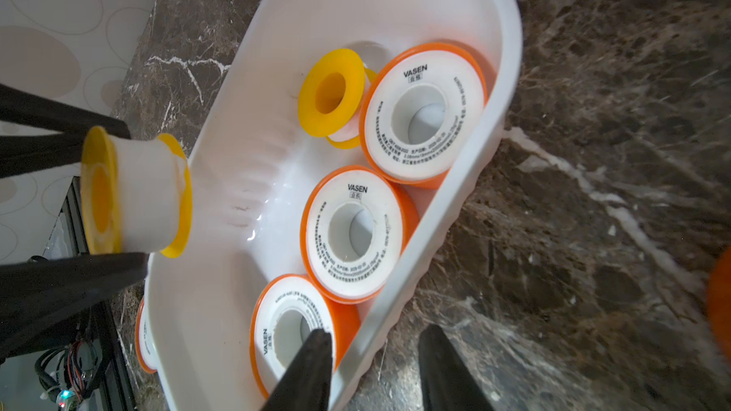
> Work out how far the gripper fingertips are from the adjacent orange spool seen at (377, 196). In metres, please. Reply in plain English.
Straight-line range from the fingertips to the adjacent orange spool seen at (377, 196): 0.071 metres.
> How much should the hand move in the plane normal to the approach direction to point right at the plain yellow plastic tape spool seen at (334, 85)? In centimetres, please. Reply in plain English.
Aligning the claw with the plain yellow plastic tape spool seen at (334, 85) in the gripper's frame takes 3.0 centimetres to the left and 6.2 centimetres up.
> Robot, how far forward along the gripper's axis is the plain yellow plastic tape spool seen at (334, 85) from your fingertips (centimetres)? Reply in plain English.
In the pointing direction, the distance still to close between the jaws and the plain yellow plastic tape spool seen at (334, 85) is 13.5 centimetres.
